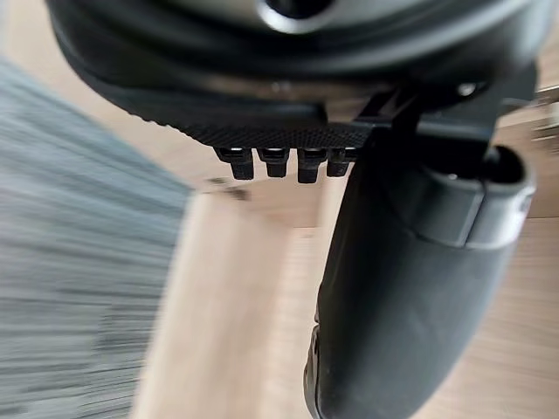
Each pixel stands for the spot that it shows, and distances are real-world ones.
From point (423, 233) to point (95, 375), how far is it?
0.754 m

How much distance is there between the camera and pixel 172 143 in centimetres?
47.5

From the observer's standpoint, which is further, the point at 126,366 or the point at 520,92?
the point at 126,366

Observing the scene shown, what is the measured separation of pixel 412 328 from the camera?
5.3 cm

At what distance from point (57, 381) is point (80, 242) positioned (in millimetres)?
279

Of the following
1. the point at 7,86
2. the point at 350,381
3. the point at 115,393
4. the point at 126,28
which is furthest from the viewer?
the point at 115,393

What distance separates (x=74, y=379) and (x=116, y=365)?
7.8 centimetres

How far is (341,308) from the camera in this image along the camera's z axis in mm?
59

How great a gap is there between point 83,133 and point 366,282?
0.712 m

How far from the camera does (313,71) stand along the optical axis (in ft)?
0.144

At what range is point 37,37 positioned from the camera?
0.322 meters

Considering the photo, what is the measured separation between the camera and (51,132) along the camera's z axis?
1.688ft

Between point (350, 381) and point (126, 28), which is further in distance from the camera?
point (350, 381)

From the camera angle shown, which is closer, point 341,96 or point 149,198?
point 341,96

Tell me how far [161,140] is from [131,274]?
339 millimetres

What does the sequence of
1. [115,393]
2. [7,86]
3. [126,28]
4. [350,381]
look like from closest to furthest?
[126,28]
[350,381]
[7,86]
[115,393]

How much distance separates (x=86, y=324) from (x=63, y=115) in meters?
0.436

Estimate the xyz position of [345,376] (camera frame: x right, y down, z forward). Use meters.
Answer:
(0.013, 0.038, 0.063)

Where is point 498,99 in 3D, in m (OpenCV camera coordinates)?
(0.036, -0.021, 0.045)

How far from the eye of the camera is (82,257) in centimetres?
54.9

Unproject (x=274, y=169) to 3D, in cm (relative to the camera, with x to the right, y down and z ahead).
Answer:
(-1.1, -3.6, 17.8)

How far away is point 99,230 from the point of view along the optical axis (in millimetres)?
574

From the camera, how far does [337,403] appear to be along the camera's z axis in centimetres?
6.8
